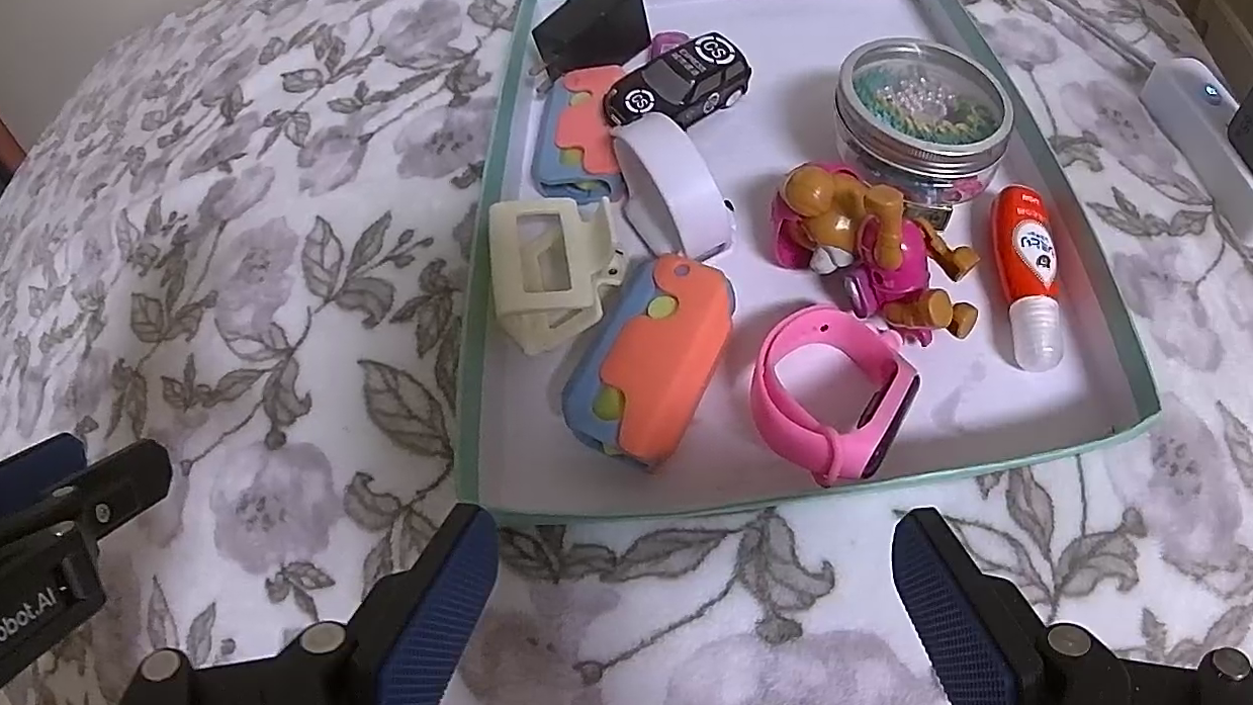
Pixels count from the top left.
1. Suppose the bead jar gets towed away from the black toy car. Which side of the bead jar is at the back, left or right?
left
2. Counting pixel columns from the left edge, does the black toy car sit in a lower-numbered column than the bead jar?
yes
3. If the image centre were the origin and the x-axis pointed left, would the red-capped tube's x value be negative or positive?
negative
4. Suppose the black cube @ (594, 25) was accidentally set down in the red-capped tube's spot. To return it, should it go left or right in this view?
left
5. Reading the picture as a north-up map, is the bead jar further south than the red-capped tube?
no
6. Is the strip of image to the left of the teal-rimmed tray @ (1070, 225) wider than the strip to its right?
yes
